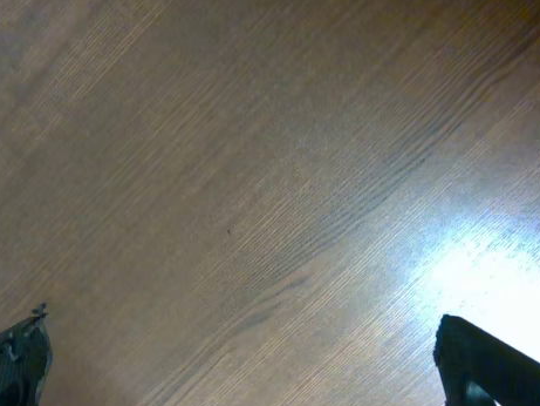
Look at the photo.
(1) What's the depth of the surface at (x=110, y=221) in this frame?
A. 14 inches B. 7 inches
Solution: A
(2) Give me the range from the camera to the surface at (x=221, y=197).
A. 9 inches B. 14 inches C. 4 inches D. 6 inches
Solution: B
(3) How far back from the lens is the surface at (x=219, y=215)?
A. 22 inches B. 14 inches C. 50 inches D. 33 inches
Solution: B
